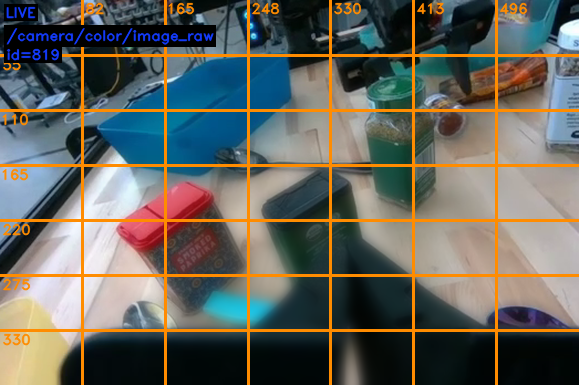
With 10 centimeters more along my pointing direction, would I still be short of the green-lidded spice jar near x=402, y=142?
Yes.

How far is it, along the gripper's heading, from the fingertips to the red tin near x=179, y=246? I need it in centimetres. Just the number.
13.0

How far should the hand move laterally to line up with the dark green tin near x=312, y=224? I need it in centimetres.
left by 0.9

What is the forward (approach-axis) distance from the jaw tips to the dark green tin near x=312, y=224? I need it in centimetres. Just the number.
11.2

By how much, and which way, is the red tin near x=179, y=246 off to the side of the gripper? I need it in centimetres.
left by 10.4

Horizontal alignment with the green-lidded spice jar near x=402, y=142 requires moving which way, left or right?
right

